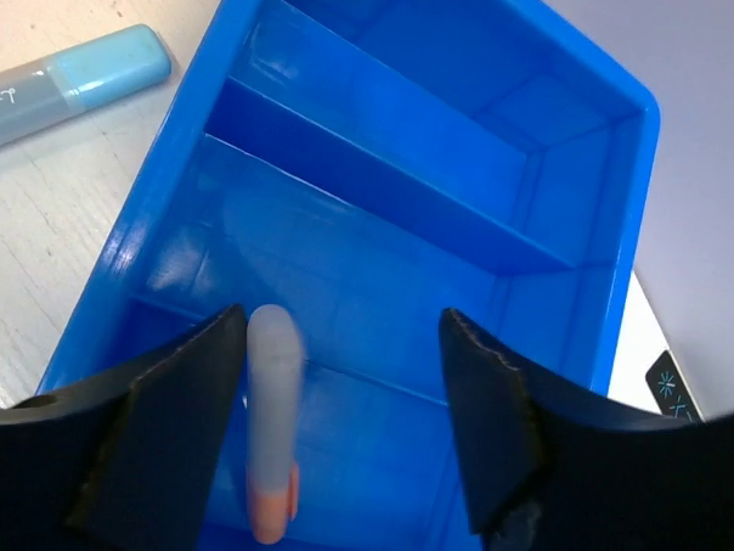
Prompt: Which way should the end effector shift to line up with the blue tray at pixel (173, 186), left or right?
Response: left

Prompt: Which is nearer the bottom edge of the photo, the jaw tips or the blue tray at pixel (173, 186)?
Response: the jaw tips

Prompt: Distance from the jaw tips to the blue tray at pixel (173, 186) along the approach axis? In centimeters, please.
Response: 2.1 centimeters

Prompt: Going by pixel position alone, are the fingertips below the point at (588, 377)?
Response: no

